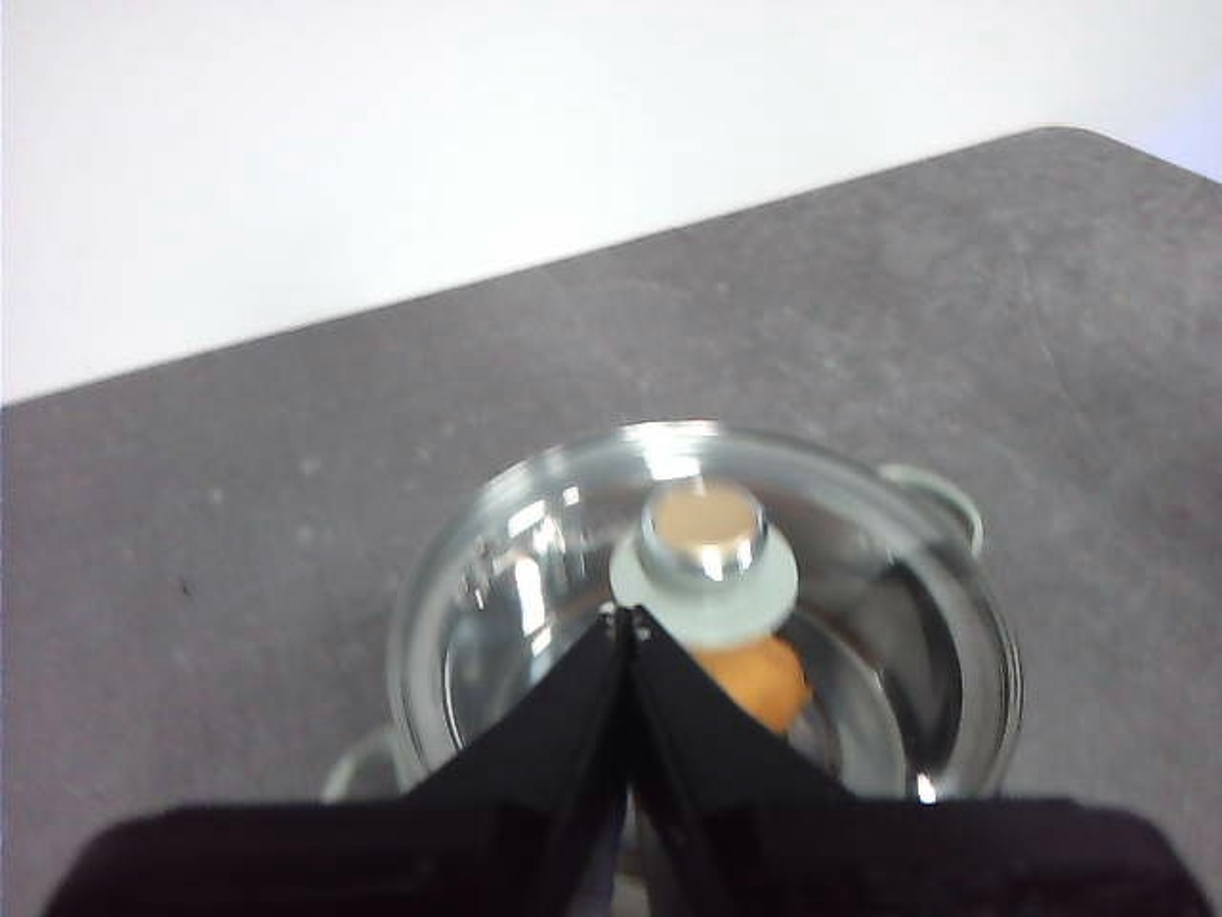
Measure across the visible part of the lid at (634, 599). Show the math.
Physical size ~ 23.9 cm
Edges: (410, 586), (999, 622)
Size in pixels = sqrt((999 - 410)**2 + (622 - 586)**2) = 590 px
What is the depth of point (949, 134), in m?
1.013
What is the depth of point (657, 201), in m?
0.889
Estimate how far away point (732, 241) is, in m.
0.886
